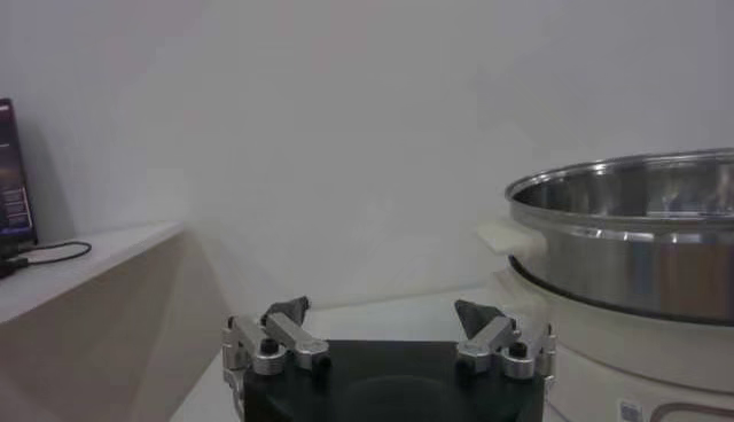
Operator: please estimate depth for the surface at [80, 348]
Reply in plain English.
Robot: Depth: 76.3 centimetres.
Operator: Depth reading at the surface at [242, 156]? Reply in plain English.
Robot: Around 66.5 centimetres.
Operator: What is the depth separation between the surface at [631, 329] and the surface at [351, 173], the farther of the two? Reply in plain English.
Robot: Something like 37.7 centimetres.
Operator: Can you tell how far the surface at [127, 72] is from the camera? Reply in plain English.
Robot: Roughly 65.3 centimetres.
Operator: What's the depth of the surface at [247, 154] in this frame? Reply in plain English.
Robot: Maybe 66.4 centimetres.
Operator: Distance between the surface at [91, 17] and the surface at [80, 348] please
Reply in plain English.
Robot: About 62.8 centimetres, straight-line.
